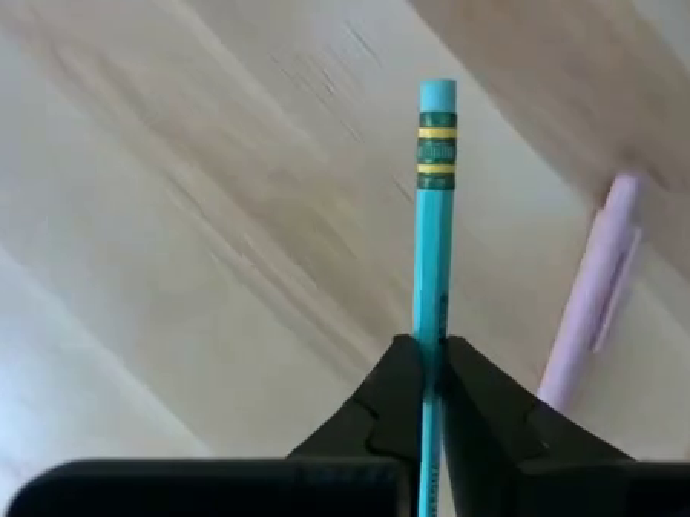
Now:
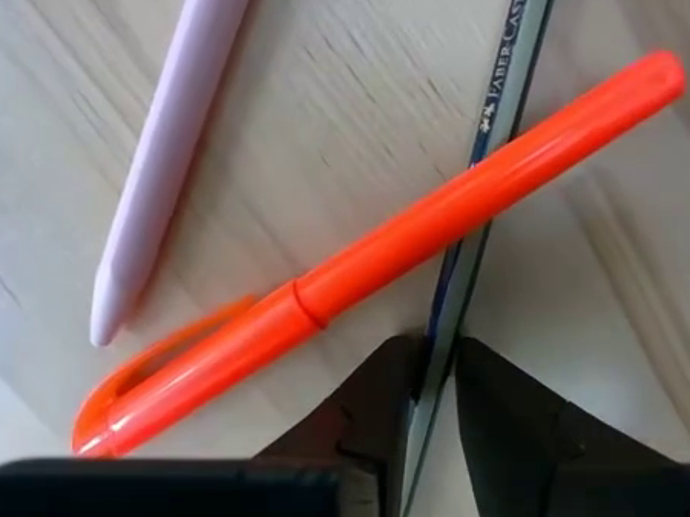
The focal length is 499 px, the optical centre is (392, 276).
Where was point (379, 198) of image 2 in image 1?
hidden
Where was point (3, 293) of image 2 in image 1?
out of view
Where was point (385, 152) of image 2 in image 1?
hidden
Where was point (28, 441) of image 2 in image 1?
out of view
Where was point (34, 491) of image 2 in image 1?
on the gripper
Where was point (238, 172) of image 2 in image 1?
hidden
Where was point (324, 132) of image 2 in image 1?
hidden
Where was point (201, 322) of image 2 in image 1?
out of view
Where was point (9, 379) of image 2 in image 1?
out of view
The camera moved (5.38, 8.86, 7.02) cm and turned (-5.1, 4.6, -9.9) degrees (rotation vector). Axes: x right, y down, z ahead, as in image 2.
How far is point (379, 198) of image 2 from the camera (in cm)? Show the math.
Match in image 1: hidden, so can't triangulate
Depth by eye ≈ 10.0 cm
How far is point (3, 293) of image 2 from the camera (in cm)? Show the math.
Match in image 1: out of view, so can't triangulate
Depth by eye ≈ 10.5 cm
